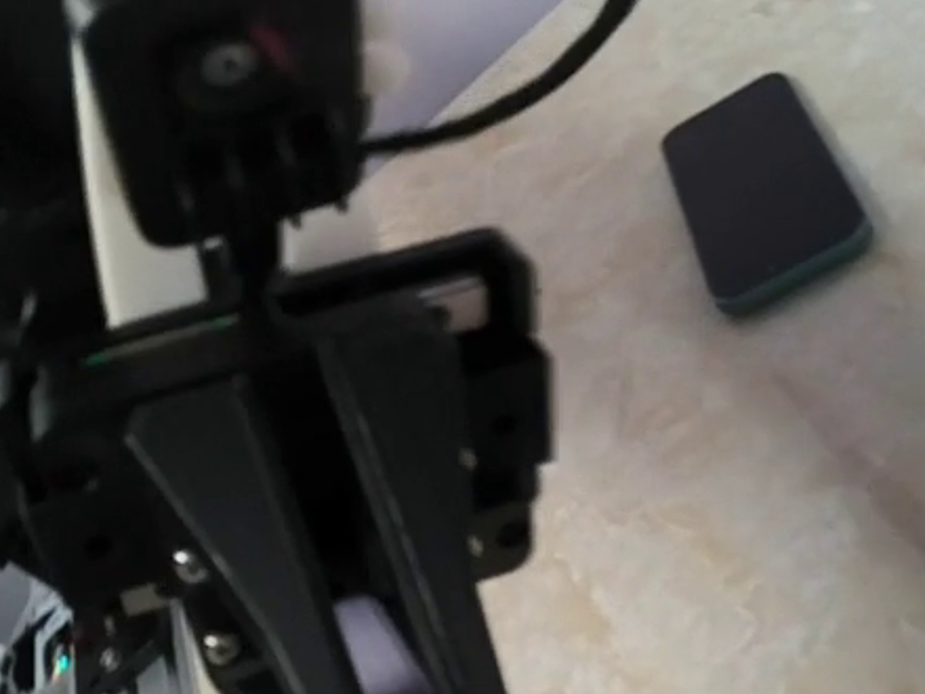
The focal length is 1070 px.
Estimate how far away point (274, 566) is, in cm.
15.3
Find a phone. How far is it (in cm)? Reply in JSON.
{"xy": [774, 213], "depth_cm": 42.4}
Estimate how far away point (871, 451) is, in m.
0.341
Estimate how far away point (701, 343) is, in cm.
42.7
